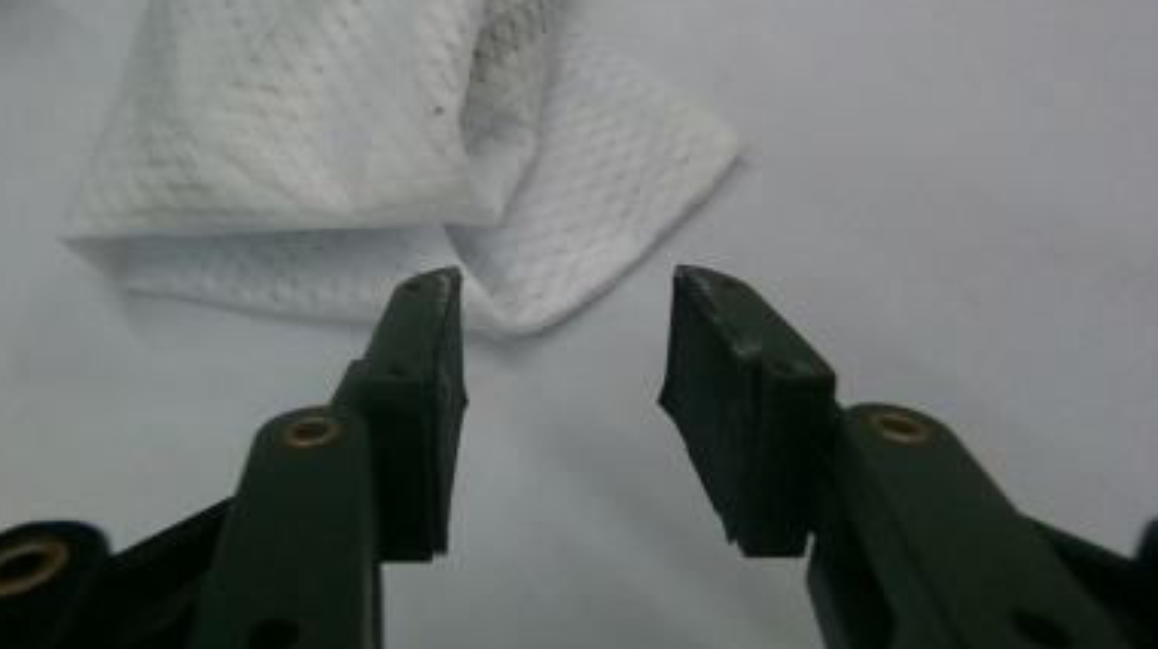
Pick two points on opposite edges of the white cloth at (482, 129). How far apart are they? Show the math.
Physical size ≈ 16.0 cm
Opposite edges: (121, 100), (738, 150)
Apparent size = √((738 − 121)² + (150 − 100)²) = 619 px
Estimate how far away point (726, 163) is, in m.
0.18
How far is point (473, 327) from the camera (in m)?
0.16
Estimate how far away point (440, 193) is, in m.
0.14
